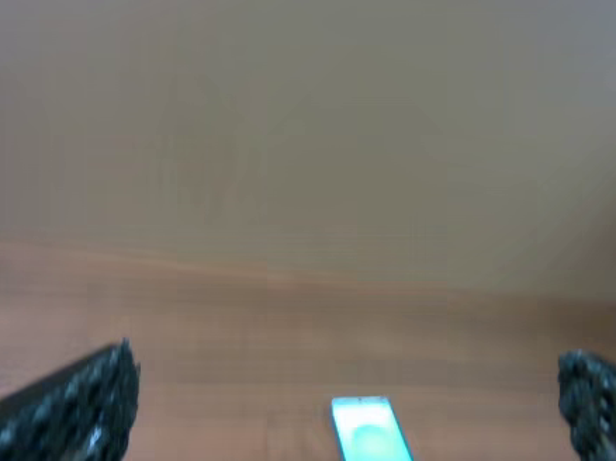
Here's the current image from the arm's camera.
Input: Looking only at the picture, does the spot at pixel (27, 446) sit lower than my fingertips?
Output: yes
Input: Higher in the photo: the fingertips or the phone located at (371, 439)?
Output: the fingertips
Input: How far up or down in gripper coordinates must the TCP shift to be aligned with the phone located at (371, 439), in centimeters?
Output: down by 33.5 centimeters
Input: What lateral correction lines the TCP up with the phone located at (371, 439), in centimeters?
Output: right by 1.5 centimeters
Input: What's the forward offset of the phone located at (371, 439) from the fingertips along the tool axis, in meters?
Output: 0.237 meters
